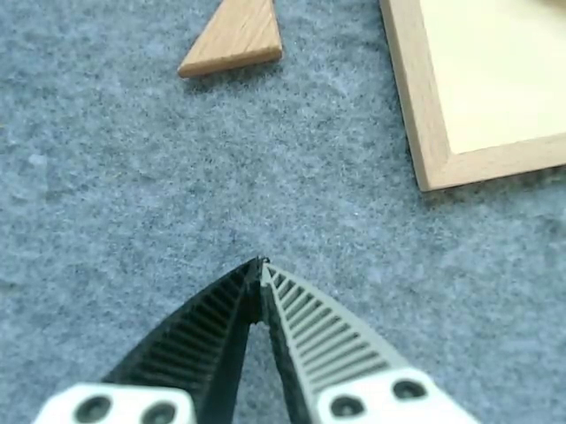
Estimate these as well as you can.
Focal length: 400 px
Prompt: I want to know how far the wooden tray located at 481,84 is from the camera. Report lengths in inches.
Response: 5.2 in

